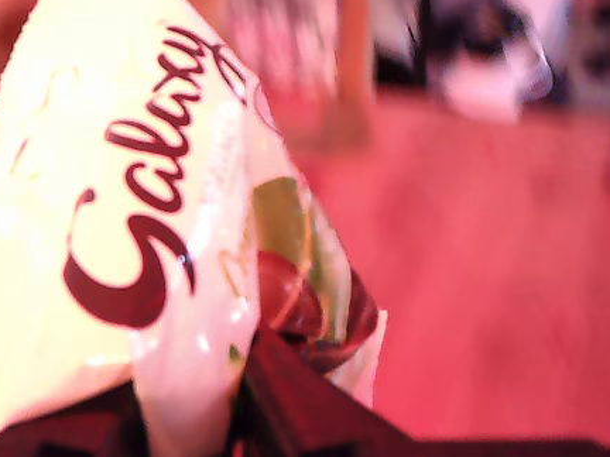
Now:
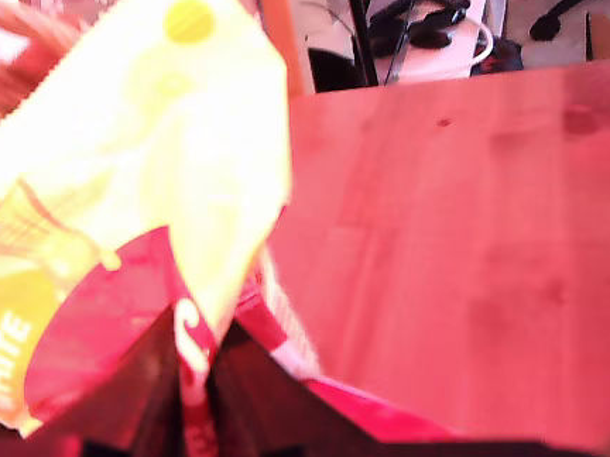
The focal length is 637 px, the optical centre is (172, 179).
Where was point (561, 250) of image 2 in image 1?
out of view
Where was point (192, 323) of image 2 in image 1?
moved
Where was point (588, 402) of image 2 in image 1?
out of view
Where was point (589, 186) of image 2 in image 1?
out of view
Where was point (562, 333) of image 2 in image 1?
out of view
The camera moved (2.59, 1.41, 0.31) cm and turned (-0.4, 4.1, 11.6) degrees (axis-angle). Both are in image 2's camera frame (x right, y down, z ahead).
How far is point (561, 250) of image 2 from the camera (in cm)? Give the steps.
In image 1: out of view, so can't triangulate
Depth by eye: about 36.8 cm
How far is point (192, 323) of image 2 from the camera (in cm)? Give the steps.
In image 1: it moved, so can't triangulate
Depth by eye: about 10.5 cm
